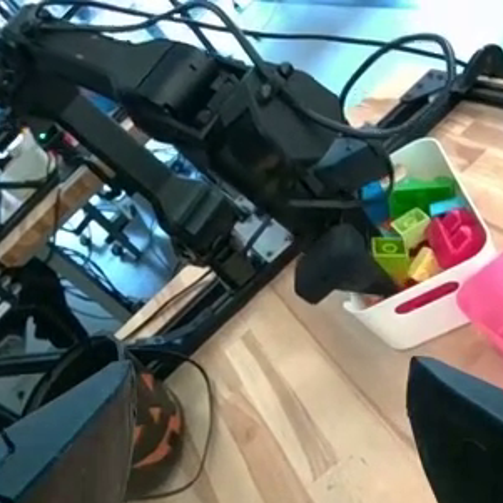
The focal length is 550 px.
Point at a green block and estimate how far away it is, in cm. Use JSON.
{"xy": [418, 193], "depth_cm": 55.8}
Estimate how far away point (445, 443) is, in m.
0.091
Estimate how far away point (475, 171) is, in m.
0.614
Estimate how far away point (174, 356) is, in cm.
73.8
